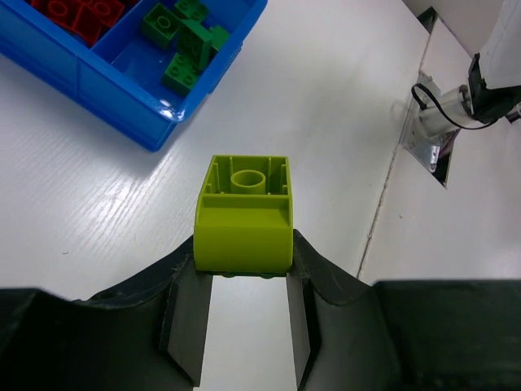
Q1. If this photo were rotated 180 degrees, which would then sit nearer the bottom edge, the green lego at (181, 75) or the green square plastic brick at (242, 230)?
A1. the green lego

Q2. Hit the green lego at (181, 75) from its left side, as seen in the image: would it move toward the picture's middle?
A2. yes

